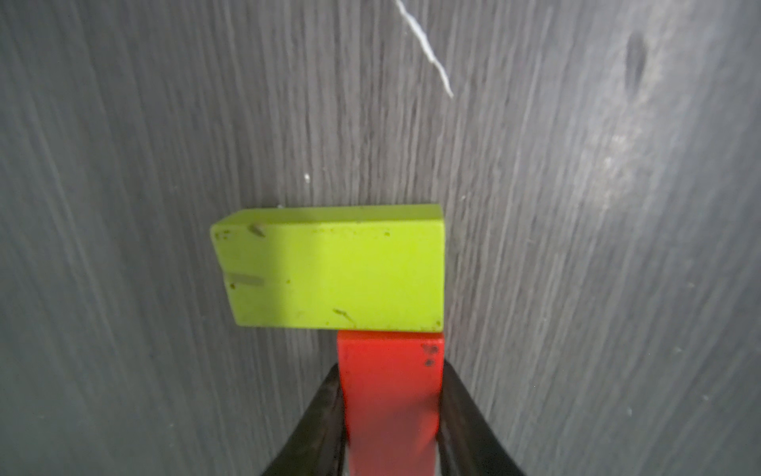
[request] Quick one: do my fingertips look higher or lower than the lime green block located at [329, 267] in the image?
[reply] lower
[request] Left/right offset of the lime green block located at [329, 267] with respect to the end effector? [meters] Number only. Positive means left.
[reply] 0.015
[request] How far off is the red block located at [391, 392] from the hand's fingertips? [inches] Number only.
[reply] 0.7
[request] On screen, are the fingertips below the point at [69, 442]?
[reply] no
